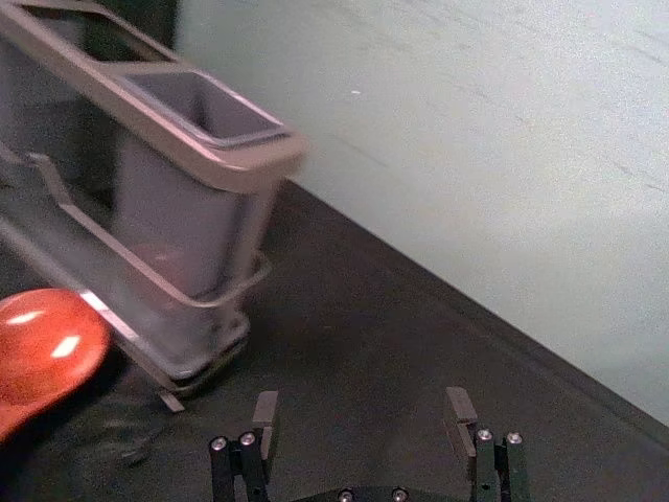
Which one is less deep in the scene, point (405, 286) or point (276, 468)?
point (276, 468)

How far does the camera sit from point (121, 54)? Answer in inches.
9.0 in

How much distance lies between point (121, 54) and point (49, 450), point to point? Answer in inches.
8.4 in

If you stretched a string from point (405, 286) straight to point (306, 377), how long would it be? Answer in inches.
6.2 in

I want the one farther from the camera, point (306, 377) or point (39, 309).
point (306, 377)

